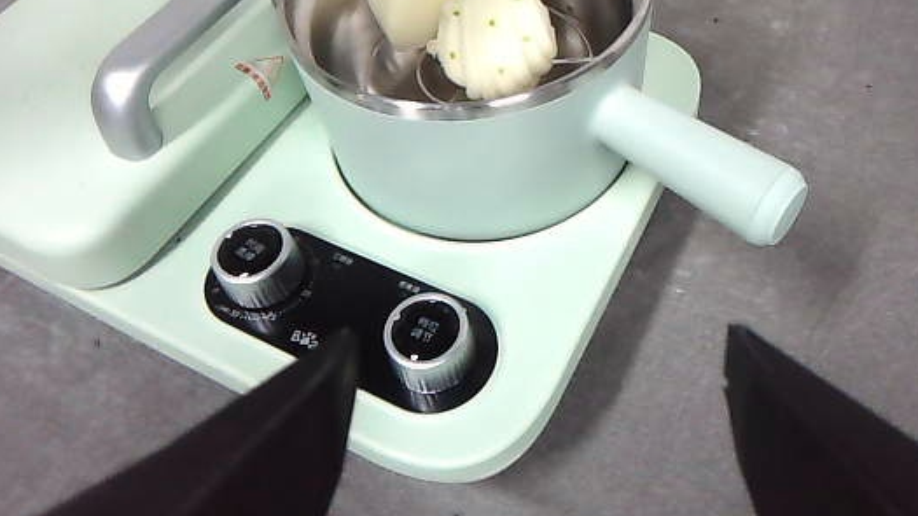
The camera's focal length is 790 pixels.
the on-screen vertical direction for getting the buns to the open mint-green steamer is down
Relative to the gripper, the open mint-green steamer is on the left.
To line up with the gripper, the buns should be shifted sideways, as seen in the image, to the right.
